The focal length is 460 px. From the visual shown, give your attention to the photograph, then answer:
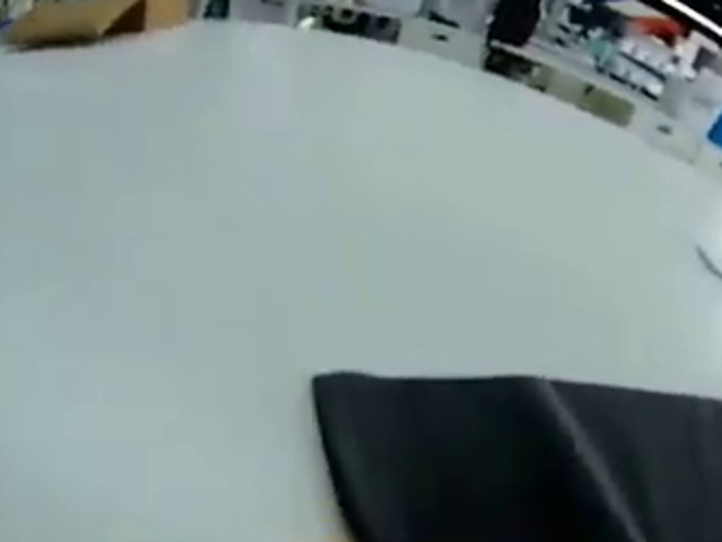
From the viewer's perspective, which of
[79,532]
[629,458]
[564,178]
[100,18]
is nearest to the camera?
[79,532]

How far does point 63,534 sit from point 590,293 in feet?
0.927

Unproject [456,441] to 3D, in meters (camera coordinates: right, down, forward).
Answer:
(0.033, 0.058, 0.147)

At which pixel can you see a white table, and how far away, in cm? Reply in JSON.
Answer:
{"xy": [44, 352], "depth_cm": 15.1}

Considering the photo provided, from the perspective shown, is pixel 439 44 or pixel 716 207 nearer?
pixel 716 207

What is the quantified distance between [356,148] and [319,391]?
244mm

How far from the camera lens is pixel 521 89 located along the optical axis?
0.819 meters

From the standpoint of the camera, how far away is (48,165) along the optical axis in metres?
0.276

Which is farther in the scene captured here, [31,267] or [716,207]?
[716,207]

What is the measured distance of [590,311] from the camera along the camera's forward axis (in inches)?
9.35

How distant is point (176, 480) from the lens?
4.82 inches

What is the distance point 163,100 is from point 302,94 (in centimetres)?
14.4

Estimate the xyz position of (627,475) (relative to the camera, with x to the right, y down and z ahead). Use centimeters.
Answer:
(10.7, 7.7, 14.7)

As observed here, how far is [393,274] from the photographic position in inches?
8.90

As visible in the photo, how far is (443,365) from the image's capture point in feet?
0.599

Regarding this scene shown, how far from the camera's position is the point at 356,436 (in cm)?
14.3

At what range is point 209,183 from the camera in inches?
10.79

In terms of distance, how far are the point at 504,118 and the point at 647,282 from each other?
34.2cm
